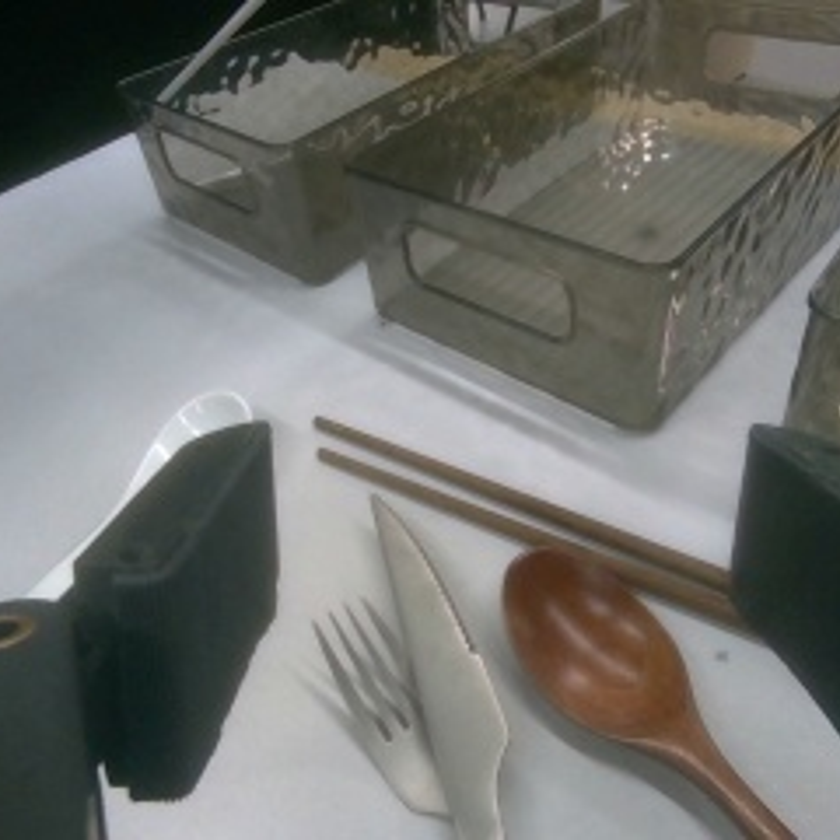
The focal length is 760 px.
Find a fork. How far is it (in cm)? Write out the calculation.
Pixel: (383, 708)
Edges: (356, 726), (417, 701)
Size in pixels = sqrt((417 - 356)^2 + (726 - 701)^2) = 66 px
Real size ≈ 1.9 cm
Distance = focal length * real size / size in pixels = 760 * 1.9 / 66 = 21.9 cm
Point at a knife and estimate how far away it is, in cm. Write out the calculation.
Pixel: (467, 726)
Edges: (413, 674), (477, 658)
Size in pixels = sqrt((477 - 413)^2 + (674 - 658)^2) = 66 px
Real size ≈ 1.9 cm
Distance = focal length * real size / size in pixels = 760 * 1.9 / 66 = 21.9 cm
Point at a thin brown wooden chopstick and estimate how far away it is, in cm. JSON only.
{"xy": [568, 519], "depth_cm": 26.3}
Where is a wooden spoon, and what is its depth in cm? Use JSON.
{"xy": [593, 645], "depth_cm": 21.2}
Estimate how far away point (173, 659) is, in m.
0.066
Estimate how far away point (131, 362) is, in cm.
36.5
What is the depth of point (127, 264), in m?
0.431
